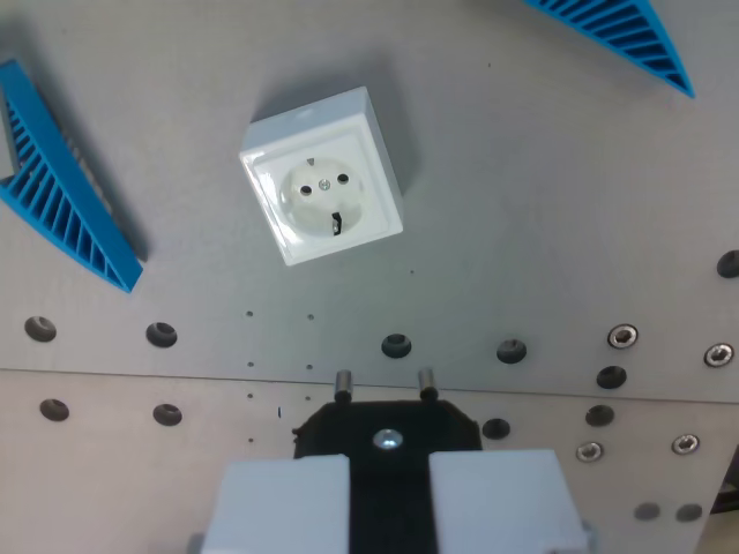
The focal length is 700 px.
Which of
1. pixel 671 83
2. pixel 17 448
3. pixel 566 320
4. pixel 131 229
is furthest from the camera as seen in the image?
pixel 17 448

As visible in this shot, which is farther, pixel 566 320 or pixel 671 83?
pixel 566 320

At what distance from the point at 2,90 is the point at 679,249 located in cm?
35.4

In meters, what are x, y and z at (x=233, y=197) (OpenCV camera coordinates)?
(-0.074, -0.045, 0.372)

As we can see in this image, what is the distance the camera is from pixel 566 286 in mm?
405

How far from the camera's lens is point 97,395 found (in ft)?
1.428

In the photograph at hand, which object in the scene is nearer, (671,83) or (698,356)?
(671,83)

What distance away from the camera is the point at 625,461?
469 millimetres

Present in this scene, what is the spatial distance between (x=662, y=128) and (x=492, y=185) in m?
0.090

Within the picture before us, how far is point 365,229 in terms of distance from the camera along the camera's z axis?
33.0 cm

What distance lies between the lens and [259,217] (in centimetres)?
37.8

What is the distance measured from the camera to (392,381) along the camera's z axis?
17.07 inches

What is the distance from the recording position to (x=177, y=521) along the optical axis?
489 mm

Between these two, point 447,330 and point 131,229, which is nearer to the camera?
point 131,229

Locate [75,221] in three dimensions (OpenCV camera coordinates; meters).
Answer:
(-0.149, -0.031, 0.352)

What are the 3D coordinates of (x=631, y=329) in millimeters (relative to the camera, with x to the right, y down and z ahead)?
(154, 28, 419)

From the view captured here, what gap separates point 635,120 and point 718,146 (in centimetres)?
4.8

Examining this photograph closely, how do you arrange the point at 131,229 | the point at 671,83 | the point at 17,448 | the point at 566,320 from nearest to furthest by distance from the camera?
the point at 671,83 → the point at 131,229 → the point at 566,320 → the point at 17,448

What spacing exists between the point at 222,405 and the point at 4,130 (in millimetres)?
203

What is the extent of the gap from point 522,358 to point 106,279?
9.54 inches

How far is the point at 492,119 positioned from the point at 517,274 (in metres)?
0.092

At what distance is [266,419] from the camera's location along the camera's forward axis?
17.55 inches

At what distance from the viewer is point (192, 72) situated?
341mm
